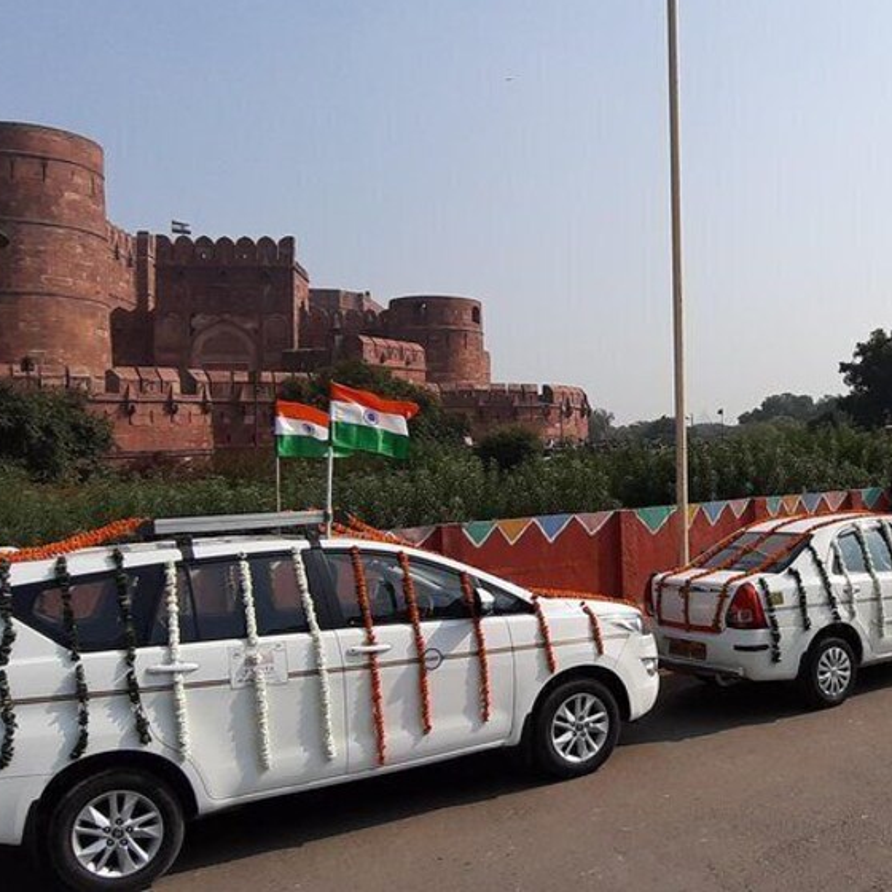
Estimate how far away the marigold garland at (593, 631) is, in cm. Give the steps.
Endpoints: (585, 602), (603, 655)
Physical span ≈ 36.1 cm
Apparent span = sqrt((603 - 585)^2 + (655 - 602)^2) = 56 px
Focal length ≈ 990 px
Distance from the camera = focal length * physical span / apparent span = 990 * 36.1 / 56 = 638.2 cm
